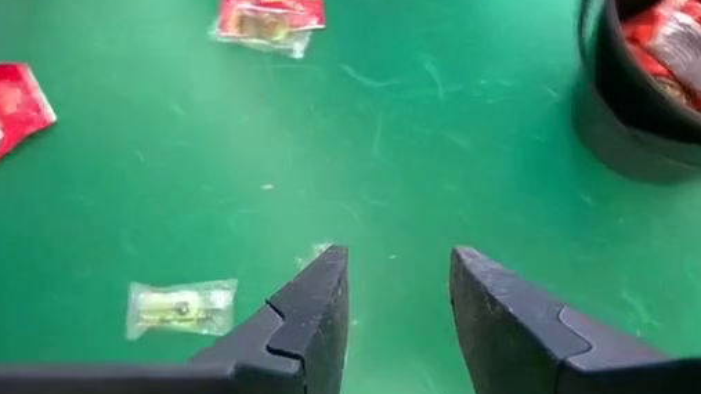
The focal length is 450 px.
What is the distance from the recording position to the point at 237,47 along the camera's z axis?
1.197 ft

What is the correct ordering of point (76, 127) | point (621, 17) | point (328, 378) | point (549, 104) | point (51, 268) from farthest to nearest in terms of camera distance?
point (76, 127) → point (51, 268) → point (549, 104) → point (621, 17) → point (328, 378)

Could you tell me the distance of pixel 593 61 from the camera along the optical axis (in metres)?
0.227

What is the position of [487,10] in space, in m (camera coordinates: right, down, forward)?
(0.104, -0.142, 0.336)

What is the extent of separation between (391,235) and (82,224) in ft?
0.776

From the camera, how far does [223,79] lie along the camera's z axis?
0.360 meters

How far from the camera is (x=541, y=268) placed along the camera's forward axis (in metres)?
0.283

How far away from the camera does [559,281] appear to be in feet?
0.917

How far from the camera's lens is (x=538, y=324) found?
67 millimetres

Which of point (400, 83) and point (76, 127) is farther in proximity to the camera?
point (76, 127)

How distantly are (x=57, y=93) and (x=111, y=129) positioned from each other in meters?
0.067

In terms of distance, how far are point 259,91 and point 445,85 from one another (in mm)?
142

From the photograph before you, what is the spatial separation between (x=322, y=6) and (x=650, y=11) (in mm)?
229

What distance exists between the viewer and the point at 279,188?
12.91 inches

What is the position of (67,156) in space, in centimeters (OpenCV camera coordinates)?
(-22.7, -3.2, 36.7)

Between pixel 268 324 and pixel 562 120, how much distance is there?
0.294 meters

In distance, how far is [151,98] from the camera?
36.7 cm

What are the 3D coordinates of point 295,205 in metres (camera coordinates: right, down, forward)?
(-0.039, 0.006, 0.323)

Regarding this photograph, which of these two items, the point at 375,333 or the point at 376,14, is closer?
the point at 375,333

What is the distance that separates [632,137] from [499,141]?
0.097 metres

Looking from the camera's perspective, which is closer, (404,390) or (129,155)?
(404,390)

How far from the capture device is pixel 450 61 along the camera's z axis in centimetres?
33.0

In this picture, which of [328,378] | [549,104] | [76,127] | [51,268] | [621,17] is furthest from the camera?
[76,127]
